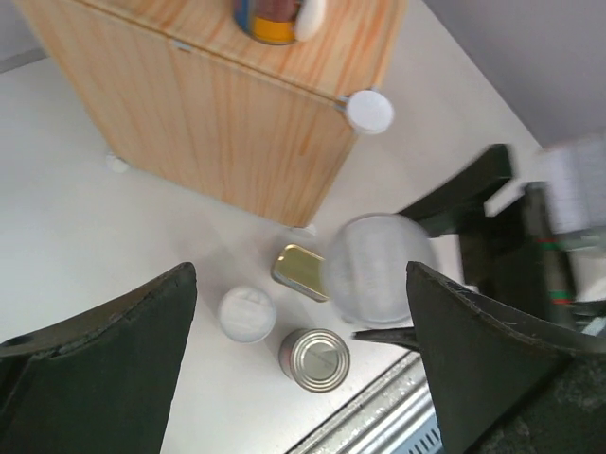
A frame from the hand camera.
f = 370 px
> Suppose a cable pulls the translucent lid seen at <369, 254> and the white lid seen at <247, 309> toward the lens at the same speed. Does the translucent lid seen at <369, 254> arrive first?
yes
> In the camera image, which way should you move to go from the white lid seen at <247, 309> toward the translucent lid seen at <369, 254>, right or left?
right
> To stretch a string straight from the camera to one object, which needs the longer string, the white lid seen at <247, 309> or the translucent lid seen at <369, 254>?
the white lid
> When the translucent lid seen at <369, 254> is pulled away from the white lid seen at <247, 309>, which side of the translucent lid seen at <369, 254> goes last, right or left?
left
